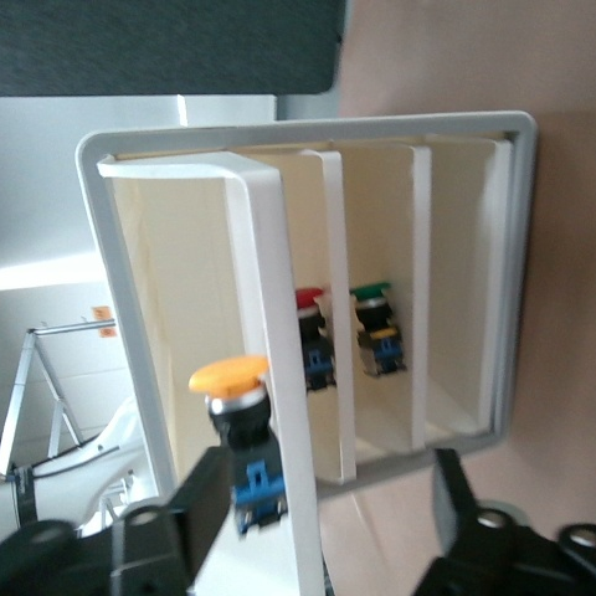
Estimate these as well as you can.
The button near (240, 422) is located 109 mm from the end effector's fingertips.
